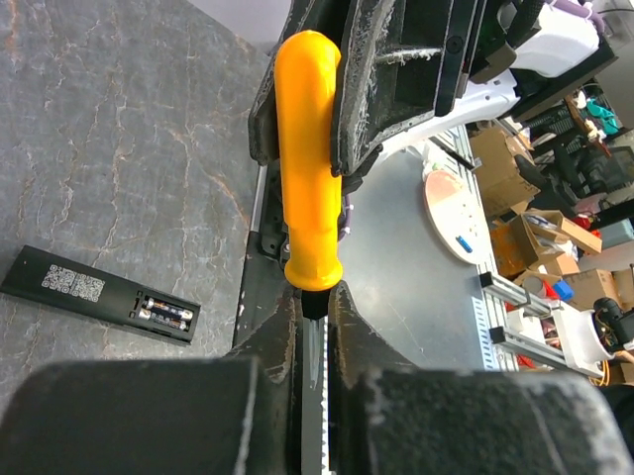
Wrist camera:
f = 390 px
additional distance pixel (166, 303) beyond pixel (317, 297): 218 millimetres
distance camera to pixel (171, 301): 356 millimetres
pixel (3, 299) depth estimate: 286 millimetres
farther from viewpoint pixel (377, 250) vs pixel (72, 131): Pixel (377, 250)
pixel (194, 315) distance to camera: 365 millimetres
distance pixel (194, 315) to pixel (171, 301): 25 millimetres
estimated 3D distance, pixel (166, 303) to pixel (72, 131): 191 millimetres
